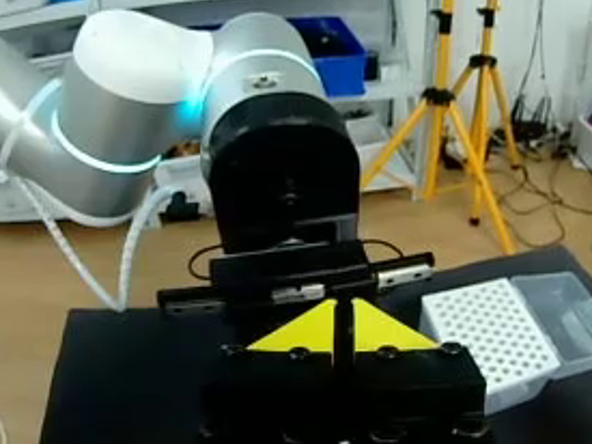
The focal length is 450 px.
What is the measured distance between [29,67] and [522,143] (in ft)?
8.015

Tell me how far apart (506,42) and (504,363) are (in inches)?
84.64

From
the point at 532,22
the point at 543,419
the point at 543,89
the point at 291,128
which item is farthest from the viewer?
the point at 543,89

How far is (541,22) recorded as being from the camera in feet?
6.424

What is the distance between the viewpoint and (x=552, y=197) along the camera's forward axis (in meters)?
1.904

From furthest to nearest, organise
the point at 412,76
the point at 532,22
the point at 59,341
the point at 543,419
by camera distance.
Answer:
1. the point at 532,22
2. the point at 412,76
3. the point at 59,341
4. the point at 543,419

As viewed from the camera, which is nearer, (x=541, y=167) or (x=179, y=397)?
(x=179, y=397)

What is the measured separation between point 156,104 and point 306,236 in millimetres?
162

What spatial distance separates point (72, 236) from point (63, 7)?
96.2cm

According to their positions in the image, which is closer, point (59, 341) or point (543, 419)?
point (543, 419)

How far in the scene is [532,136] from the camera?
2256mm

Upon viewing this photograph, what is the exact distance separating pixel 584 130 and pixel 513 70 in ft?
1.677

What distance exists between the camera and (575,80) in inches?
86.72

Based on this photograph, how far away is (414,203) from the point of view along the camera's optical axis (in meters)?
1.956

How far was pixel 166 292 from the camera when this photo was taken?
0.209 meters

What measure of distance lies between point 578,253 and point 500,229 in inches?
14.91

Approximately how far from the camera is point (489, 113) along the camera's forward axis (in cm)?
221.2

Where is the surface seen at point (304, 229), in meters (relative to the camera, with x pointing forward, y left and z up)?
(0.204, -0.004, -0.003)

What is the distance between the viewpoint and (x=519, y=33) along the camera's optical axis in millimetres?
2004

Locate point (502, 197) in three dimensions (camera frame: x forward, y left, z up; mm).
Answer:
(1946, -948, 92)

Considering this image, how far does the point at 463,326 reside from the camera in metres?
0.418

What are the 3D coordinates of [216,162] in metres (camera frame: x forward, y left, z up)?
(0.181, 0.032, 0.023)

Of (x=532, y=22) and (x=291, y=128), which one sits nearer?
(x=291, y=128)
